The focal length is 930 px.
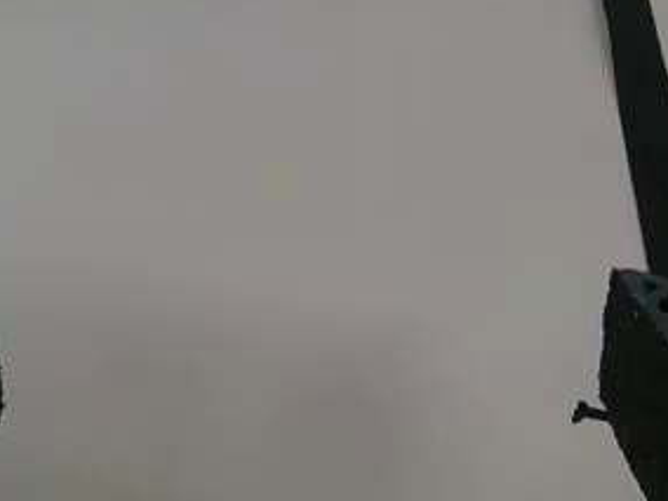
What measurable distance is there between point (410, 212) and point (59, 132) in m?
0.153

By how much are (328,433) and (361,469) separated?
1.7cm

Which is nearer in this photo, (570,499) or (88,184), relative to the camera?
(570,499)

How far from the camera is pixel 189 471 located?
11.54 inches

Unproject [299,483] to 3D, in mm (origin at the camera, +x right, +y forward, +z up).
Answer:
(-11, 290, -74)

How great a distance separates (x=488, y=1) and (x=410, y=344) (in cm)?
20.3

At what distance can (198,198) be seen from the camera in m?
0.370

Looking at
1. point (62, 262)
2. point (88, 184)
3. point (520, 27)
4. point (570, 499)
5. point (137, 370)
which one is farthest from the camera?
point (520, 27)

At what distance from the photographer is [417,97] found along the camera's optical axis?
0.405m

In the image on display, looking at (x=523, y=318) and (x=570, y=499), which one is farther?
(x=523, y=318)

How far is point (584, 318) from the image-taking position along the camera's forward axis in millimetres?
328

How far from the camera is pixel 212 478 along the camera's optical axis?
0.291 meters

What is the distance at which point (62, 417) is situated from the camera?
30.8 cm

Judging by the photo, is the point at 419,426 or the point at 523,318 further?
the point at 523,318

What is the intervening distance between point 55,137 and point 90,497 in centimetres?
16.9

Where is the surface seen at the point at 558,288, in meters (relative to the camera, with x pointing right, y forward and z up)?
(0.082, 0.337, -0.014)

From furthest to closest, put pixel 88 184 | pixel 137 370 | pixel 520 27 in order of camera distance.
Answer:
pixel 520 27 > pixel 88 184 > pixel 137 370

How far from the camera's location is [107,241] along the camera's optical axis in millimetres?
357

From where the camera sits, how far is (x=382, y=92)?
40.8 cm

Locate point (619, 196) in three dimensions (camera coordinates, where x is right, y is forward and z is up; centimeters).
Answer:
(11.3, 36.5, 2.1)

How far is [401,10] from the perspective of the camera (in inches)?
17.51

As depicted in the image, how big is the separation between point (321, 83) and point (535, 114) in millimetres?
94

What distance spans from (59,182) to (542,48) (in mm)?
221
